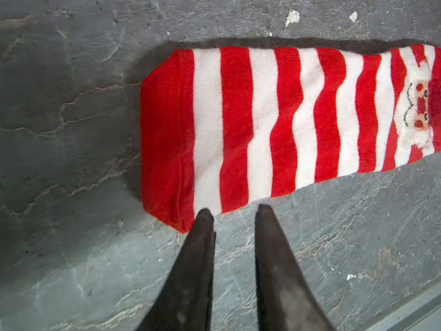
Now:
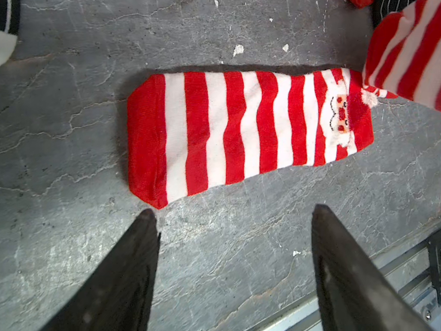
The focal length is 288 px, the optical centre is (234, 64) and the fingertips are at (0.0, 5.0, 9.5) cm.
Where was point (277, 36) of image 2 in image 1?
[343, 0]
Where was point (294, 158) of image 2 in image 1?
[360, 164]
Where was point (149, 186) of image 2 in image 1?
[171, 203]
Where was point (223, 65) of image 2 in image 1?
[272, 37]
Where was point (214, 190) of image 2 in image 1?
[255, 204]
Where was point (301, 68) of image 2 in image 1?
[372, 45]
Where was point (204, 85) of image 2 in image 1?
[248, 67]
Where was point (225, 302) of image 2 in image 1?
out of view
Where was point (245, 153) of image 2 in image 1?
[298, 157]
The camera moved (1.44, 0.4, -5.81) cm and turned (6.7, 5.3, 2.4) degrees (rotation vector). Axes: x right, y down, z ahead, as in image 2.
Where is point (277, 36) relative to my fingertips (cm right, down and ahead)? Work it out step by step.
In image 1: (343, 0)
Lens distortion: small
Corrected for the turn = (343, 0) rotated by (-6.7, -5.3, -2.4) degrees = (310, 32)
Parallax in x = 310 − 277 = 33 px
Pixels from centre = 310 − 234 = 76 px
Depth = (focal length × move right − pixels from centre × move ahead) / parallax = (288 × 1.44 − 76 × (-5.81)) / 33 = (414.72 − (-441.56)) / 33 = 856.28 / 33 = 25.9 cm
Right of the camera ≈ 3.9 cm
Down from the camera ≈ -2.3 cm
From the fingertips = (right, down, depth) − fingertips = (3.9, -2.3, 25.9) − (0.0, 5.0, 9.5) = (3.9, -7.3, 16.4) cm
Between the fingers? no
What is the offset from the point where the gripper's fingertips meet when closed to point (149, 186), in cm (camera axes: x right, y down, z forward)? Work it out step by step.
In image 1: (171, 203)
Lens distortion: small
Corrected for the turn = (171, 203) rotated by (-6.7, -5.3, -2.4) degrees = (144, 255)
Parallax in y = 255 − 186 = 69 px
Pixels from centre = 255 − 64 = 191 px
Depth = (focal length × move down − pixels from centre × move ahead) / parallax = (288 × 0.4 − 191 × (-5.81)) / 69 = (115.2 − (-1109.71)) / 69 = 1224.91 / 69 = 17.8 cm
Right of the camera ≈ -5.2 cm
Down from the camera ≈ 7.0 cm
From the fingertips = (right, down, depth) − fingertips = (-5.2, 7.0, 17.8) − (0.0, 5.0, 9.5) = (-5.2, 2.0, 8.3) cm
Between the fingers? no
